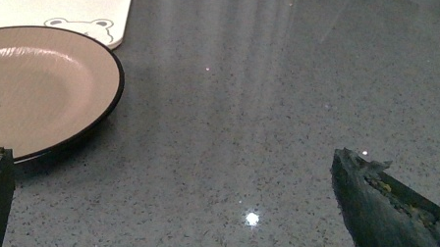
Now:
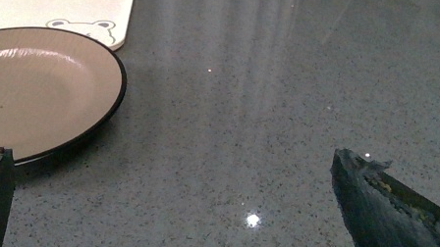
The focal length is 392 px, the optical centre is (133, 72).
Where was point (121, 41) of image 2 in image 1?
[119, 40]
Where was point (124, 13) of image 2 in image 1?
[122, 11]
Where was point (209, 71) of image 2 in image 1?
[207, 69]
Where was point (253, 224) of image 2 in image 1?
[251, 222]
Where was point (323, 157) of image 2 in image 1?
[321, 155]
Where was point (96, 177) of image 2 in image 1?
[94, 176]
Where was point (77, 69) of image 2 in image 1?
[74, 67]
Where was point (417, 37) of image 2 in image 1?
[415, 35]
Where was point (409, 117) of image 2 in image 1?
[406, 115]
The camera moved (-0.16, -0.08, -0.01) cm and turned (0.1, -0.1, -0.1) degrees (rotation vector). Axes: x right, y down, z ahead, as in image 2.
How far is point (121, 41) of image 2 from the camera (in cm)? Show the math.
Same point in image 1: (119, 40)
Lens distortion: small
Without the rotation = (119, 40) rotated by (-0.1, 0.1, 0.1) degrees = (120, 41)
Shift in x = 120 - 121 = -1 px, too small to triangulate
Estimated depth ≈ 51.2 cm
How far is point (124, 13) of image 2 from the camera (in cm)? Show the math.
Same point in image 1: (122, 11)
Lens distortion: small
Without the rotation = (122, 11) rotated by (-0.1, 0.1, 0.1) degrees = (123, 12)
Shift in x = 123 - 124 = -1 px, too small to triangulate
Estimated depth ≈ 60.0 cm
